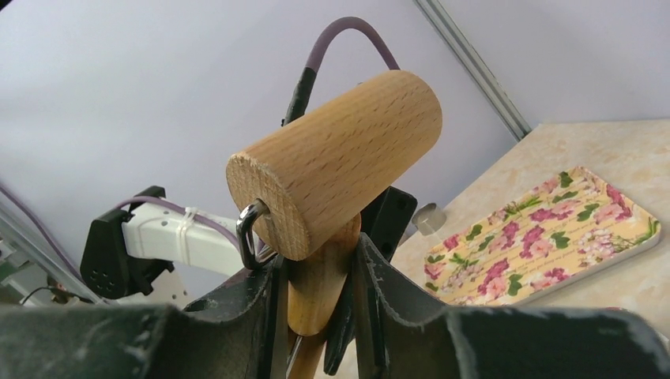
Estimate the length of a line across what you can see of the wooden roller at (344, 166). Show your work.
True size ≈ 3.5 cm
Opposite edges: (313, 110), (366, 205)
Apparent size = √((366 − 313)² + (205 − 110)²) = 109 px
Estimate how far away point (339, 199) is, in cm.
10.1
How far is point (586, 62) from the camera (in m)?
0.552
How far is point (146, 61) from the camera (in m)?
0.721
